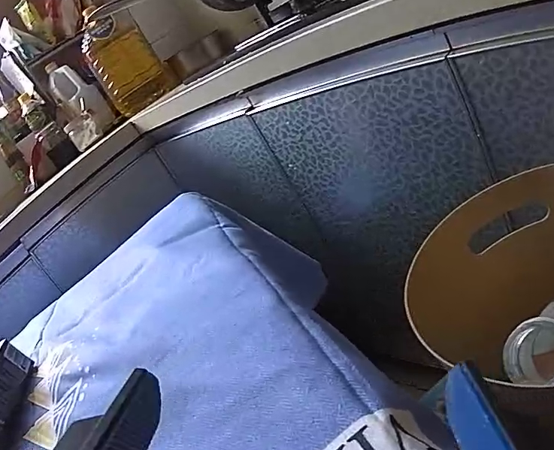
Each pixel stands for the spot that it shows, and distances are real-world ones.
- Euclidean pixel column 122, row 147–pixel column 350, row 300: 61 centimetres.
- less depth (pixel column 273, row 197 vs pixel column 513, row 212): Pixel column 513, row 212.
- camera depth of pixel column 461, row 291: 34 centimetres.
- more distant: pixel column 2, row 146 or pixel column 515, row 19: Pixel column 2, row 146.
- pixel column 122, row 147 camera range: 100 centimetres.
- depth to pixel column 350, row 300: 93 centimetres.
